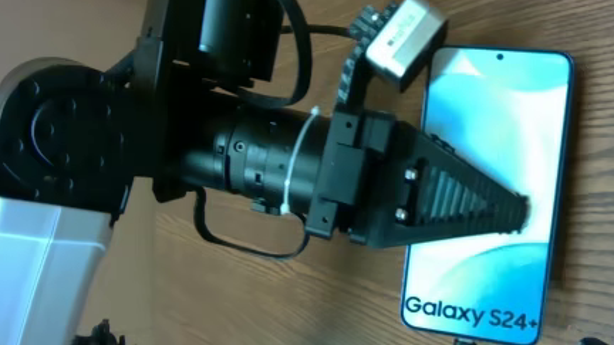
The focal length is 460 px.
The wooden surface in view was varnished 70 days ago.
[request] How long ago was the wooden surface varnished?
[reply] 70 days ago
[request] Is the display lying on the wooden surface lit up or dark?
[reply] The display is lit up.
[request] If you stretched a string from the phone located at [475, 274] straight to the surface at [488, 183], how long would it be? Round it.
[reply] 5 centimeters
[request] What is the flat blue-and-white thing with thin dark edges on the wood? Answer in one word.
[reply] Phone
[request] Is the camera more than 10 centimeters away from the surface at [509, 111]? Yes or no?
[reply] yes
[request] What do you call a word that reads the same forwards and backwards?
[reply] A palindrome
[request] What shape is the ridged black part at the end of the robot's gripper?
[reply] It is a wedge that tapers to a narrow, blunt tip.
